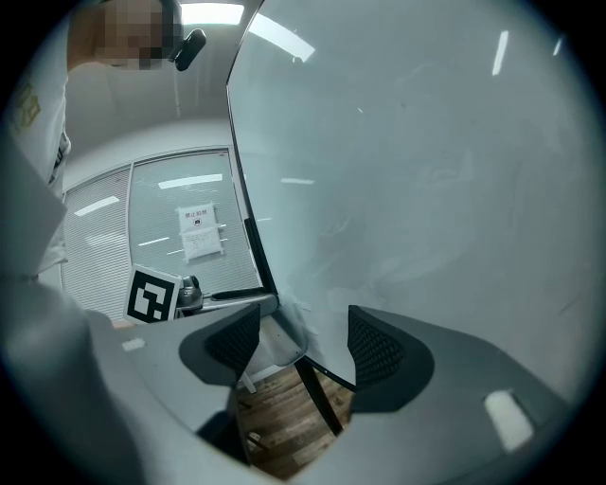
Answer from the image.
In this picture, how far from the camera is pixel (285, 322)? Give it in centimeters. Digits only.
20.0
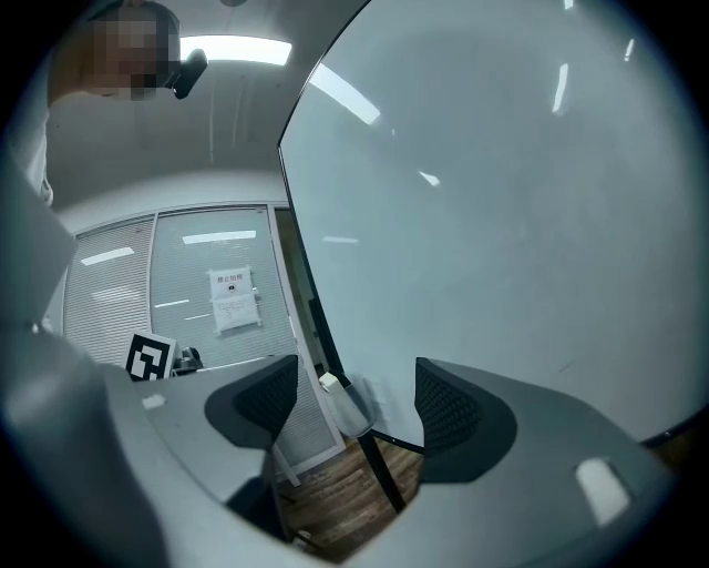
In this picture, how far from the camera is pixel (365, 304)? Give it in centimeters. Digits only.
25.1
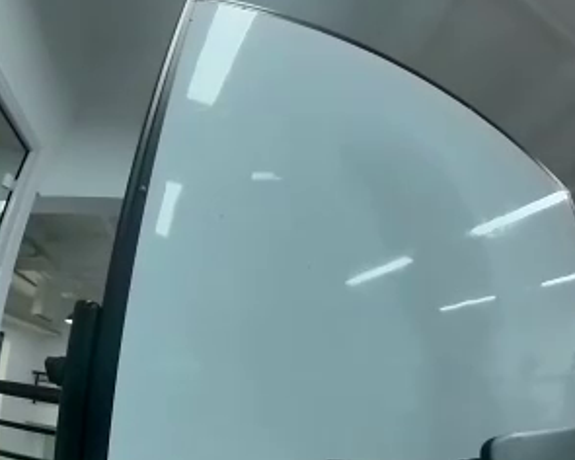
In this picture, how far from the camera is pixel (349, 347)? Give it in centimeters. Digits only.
26.8
